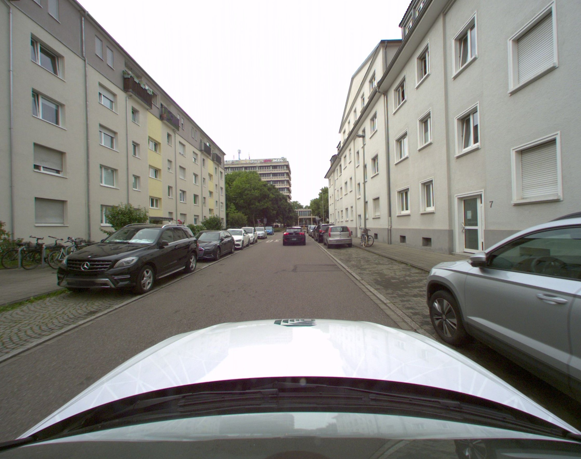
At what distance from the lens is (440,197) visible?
10.7 meters

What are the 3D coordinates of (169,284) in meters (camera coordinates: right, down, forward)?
(-3.59, 1.60, 7.56)

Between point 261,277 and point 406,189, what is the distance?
35.0ft

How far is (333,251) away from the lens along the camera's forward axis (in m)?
14.7

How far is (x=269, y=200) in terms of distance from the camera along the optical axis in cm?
6702

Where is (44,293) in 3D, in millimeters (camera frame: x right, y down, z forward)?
(-5903, 1513, 6113)

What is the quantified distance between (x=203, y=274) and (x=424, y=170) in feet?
35.5

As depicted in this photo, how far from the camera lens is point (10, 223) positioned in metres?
11.7

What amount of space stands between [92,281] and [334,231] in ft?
48.1

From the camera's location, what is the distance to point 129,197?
19890mm

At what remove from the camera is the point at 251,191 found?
61.0 metres

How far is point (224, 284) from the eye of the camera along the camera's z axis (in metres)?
6.97

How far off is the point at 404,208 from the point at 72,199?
19.6 metres

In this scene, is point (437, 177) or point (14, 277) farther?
point (437, 177)

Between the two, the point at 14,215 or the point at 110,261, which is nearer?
the point at 110,261

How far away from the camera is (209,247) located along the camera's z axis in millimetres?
12089

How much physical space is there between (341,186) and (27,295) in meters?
31.2

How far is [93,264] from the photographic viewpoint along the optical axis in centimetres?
592

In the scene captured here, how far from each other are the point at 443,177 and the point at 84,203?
19888mm

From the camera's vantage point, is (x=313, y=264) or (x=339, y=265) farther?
(x=313, y=264)

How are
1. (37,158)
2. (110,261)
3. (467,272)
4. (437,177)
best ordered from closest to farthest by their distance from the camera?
(467,272) → (110,261) → (437,177) → (37,158)

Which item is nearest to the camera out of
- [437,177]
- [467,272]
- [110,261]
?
[467,272]

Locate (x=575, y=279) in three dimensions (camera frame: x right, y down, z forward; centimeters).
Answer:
(197, 34, 174)
